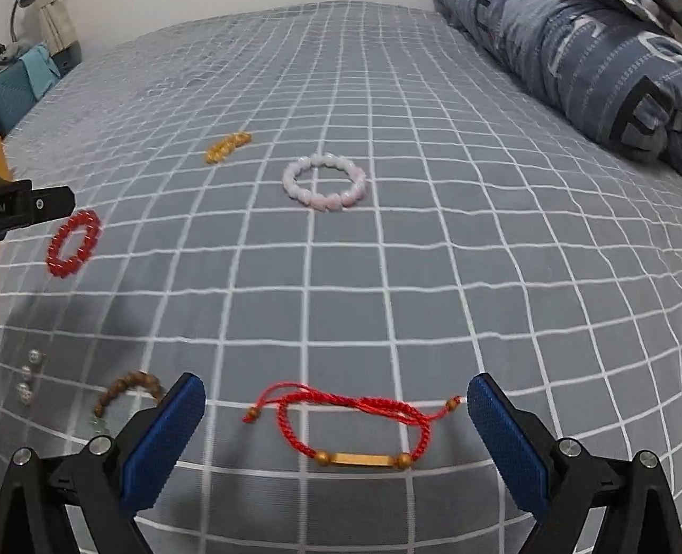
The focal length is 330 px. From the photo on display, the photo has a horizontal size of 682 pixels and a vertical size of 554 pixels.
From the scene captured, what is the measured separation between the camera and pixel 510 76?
548 mm

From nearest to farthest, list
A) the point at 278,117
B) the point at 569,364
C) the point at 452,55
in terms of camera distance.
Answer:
1. the point at 569,364
2. the point at 278,117
3. the point at 452,55

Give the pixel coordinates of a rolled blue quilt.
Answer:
[596,49]

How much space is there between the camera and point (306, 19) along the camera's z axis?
73.3 cm

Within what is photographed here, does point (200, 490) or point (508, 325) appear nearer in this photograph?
point (200, 490)

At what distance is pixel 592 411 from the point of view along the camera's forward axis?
140mm

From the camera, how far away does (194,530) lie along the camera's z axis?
109 mm

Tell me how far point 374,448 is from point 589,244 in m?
0.237

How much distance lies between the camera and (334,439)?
14.4 cm

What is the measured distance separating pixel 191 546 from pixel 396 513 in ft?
0.333

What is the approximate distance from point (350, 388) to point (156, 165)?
306mm

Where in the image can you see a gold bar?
(362, 461)

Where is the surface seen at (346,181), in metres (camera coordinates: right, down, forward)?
(0.005, -0.080, 0.265)

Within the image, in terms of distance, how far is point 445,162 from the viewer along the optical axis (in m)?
0.284

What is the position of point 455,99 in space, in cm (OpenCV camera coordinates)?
(17.0, -26.5, 41.2)

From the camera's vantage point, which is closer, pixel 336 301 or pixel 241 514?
pixel 241 514

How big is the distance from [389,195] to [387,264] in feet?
0.232

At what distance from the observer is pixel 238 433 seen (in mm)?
144

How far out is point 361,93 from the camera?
1.370 feet
